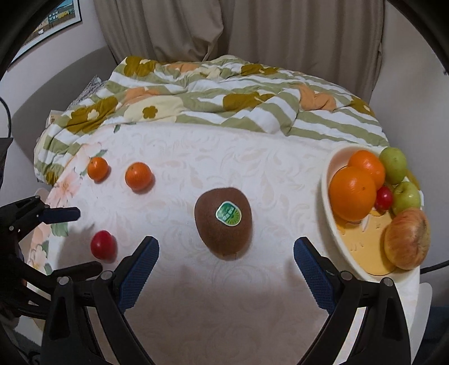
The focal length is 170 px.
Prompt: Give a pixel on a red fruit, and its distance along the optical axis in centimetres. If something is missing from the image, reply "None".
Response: (103,244), 14.8 cm

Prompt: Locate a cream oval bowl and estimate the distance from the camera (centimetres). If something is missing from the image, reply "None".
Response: (327,179), 16.3 cm

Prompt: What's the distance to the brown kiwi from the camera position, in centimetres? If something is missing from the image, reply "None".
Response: Roughly 13.9 cm.

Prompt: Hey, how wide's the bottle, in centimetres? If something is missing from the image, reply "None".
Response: None

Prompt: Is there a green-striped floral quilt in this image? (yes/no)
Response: Yes.

